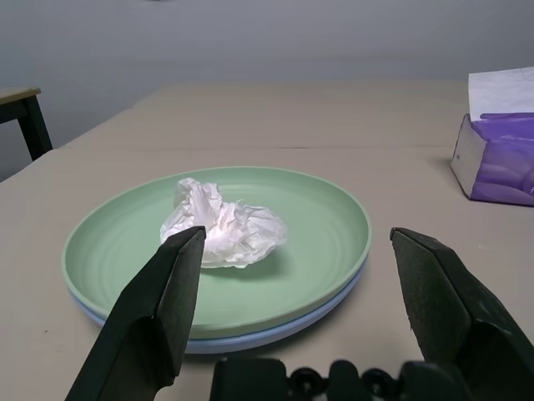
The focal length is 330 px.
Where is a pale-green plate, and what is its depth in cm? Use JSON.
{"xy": [318, 209], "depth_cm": 24.3}
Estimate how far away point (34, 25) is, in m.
1.23
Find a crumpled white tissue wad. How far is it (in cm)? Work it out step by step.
Pixel: (225, 225)
Endpoints: (205, 267), (236, 202)
Span in pixels = sqrt((236 - 205)^2 + (267 - 202)^2) = 72 px
Real span ≈ 4.4 cm
Distance from the camera = focal length * real span / span in pixels = 330 * 4.4 / 72 = 20.2 cm
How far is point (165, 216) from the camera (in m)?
0.25
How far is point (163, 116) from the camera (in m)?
0.63
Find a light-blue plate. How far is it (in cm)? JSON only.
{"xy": [258, 337], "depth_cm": 14.3}
